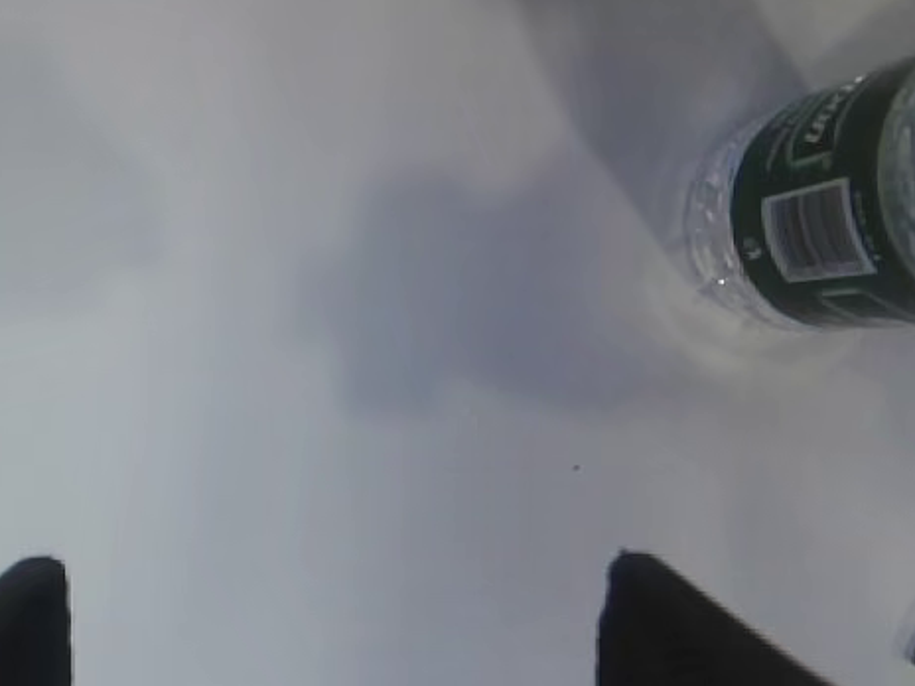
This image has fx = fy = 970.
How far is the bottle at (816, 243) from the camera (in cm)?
22.7
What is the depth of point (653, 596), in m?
0.105
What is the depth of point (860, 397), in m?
0.279
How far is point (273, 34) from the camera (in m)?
0.254
